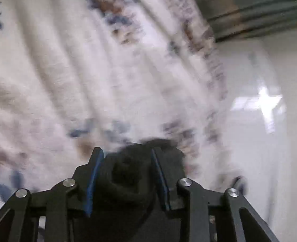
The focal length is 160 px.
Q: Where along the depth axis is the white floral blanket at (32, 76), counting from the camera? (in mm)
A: 125
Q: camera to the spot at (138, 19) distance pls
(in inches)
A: 11.8
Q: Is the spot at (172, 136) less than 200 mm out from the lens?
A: nope
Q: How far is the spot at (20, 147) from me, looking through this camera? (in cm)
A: 11.1
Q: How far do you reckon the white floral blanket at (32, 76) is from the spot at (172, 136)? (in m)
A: 0.291
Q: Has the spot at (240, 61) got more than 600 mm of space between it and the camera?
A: yep
